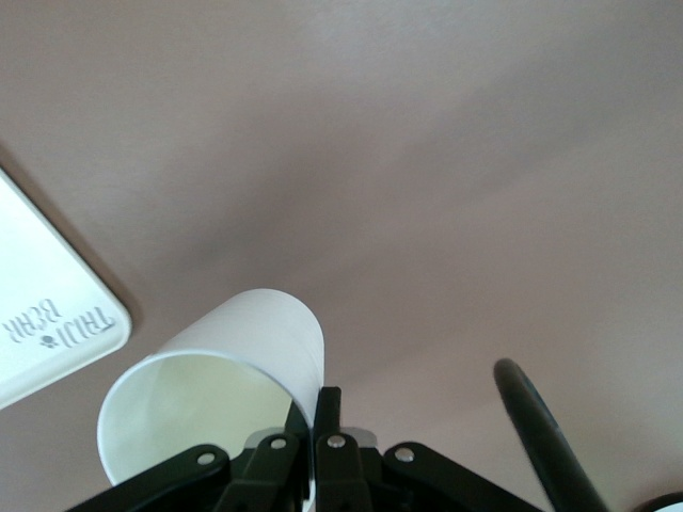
The spot at pixel [444, 114] is how far from the camera?
31.3 cm

Range to the spot at pixel [451, 203]?
34.2 cm

So how far away from us is the spot at pixel [559, 447] in this picture?
11.2 cm

How far is the spot at pixel [181, 476] from where the picture was taken?
10.1 cm

The spot at pixel [328, 235] — depth?
35.3 cm

How far is the spot at pixel [388, 303] from where the picture was taken?
38.0 cm

The spot at pixel [336, 217] — depth?
34.7 cm

